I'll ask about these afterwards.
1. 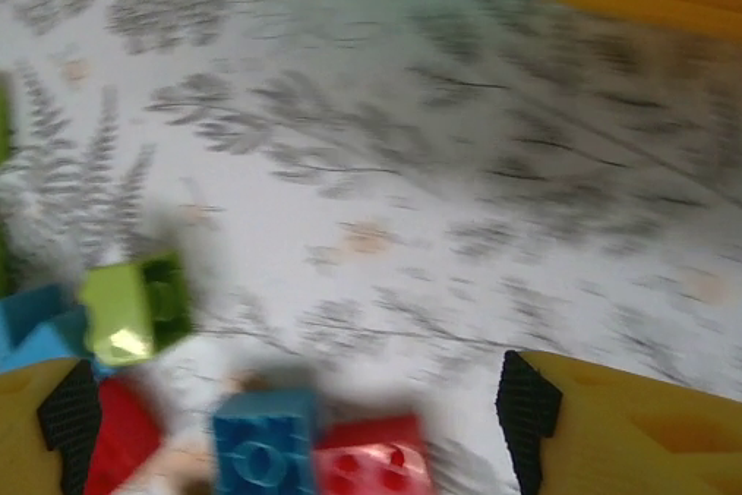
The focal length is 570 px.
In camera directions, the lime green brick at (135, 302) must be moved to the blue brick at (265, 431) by 0.041 m to the right, 0.042 m down and 0.003 m forward.
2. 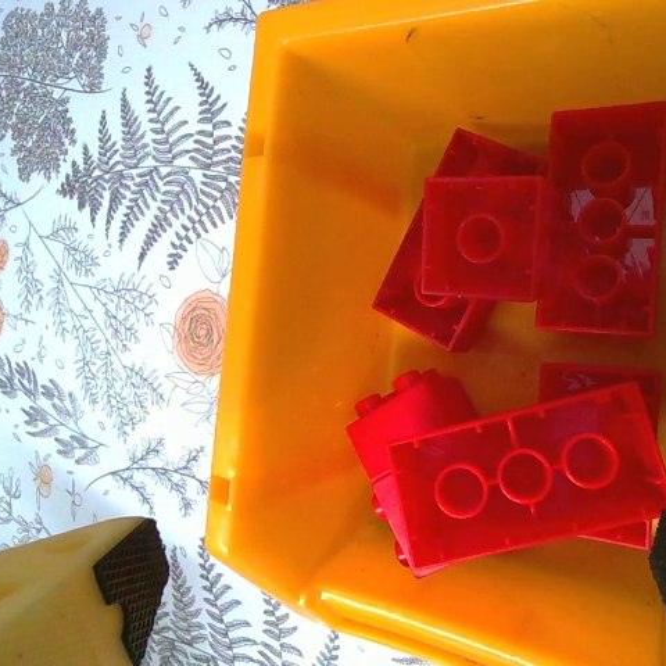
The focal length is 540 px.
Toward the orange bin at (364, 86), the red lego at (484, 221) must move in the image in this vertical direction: up.
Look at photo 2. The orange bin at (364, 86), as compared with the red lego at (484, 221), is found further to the left in the image.
